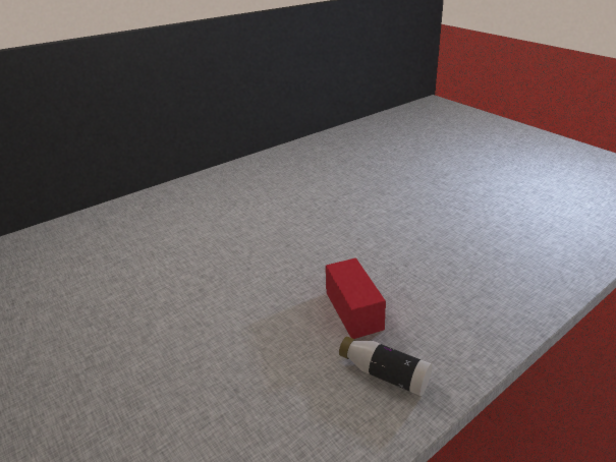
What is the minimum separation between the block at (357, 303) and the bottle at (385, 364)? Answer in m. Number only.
0.021
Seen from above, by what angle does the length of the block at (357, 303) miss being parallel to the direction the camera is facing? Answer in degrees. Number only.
16
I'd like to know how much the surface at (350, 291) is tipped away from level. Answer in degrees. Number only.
0
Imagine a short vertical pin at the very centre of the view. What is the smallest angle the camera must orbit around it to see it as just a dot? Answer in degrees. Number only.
56
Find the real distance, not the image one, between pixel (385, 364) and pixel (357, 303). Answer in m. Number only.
0.107
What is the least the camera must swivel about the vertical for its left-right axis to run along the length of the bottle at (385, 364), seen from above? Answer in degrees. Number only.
32
